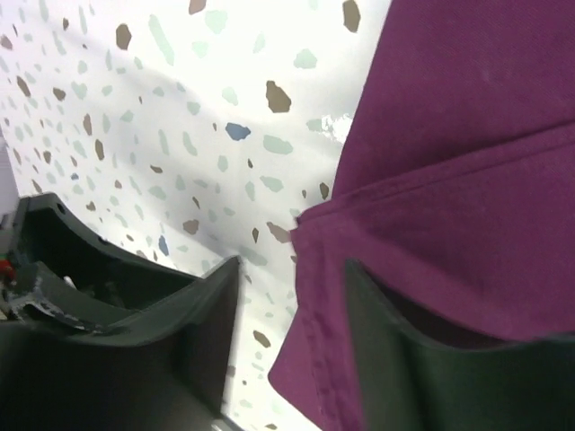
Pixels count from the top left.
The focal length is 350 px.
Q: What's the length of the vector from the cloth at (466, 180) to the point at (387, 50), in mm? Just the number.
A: 66
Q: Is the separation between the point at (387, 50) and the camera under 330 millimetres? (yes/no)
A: Yes
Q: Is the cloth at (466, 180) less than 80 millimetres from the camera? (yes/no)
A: No
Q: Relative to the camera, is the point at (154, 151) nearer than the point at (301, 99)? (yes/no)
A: No
